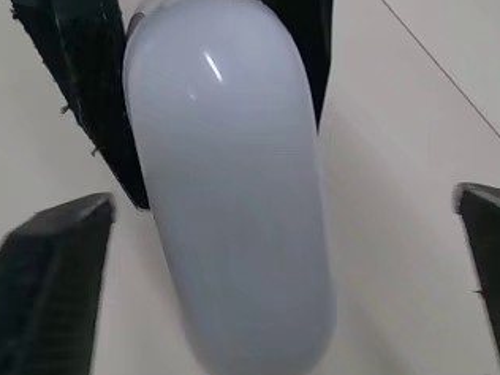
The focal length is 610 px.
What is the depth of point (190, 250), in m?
0.09
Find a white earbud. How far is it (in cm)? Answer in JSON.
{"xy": [220, 105], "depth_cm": 7.6}
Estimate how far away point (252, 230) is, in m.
0.08
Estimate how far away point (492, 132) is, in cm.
25.9
